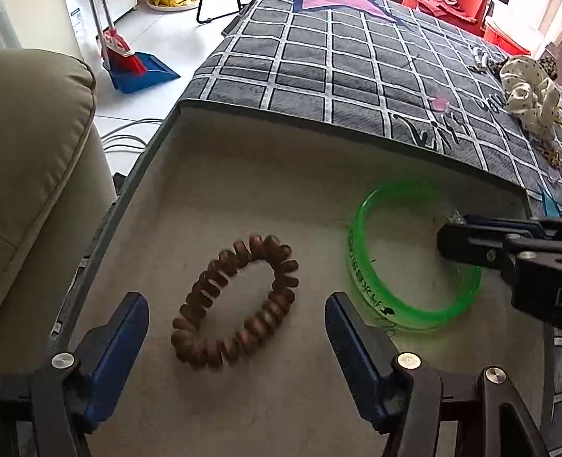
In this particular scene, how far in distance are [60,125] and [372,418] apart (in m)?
0.378

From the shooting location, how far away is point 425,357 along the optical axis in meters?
0.131

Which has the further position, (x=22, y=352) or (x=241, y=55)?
(x=22, y=352)

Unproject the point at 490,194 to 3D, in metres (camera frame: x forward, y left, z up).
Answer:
(0.157, -0.124, 0.018)

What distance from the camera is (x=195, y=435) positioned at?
102 millimetres

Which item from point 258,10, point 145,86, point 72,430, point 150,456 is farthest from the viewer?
point 145,86

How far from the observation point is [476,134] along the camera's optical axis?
8.93 inches

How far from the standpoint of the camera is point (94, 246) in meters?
0.110

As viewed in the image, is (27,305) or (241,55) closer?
(241,55)

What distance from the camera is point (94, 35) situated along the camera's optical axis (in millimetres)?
921

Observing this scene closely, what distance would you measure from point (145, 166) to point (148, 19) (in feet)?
5.699

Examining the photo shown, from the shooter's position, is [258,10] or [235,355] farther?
[258,10]

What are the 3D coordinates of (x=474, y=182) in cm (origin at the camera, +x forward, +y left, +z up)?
(15.5, -11.0, 2.4)

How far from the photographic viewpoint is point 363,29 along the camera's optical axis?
0.987 feet

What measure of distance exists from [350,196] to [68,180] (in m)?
0.335

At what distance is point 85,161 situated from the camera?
1.138 feet

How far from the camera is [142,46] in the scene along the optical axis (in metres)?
1.182

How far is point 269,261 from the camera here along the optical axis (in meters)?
0.135

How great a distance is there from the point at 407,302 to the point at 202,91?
187 millimetres

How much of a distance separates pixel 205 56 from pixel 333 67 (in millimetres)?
1155

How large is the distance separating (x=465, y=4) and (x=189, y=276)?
1907 millimetres

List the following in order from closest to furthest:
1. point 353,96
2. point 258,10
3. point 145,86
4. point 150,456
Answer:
point 150,456
point 353,96
point 258,10
point 145,86

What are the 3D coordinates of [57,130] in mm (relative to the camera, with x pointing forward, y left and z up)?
(278, 245, 108)
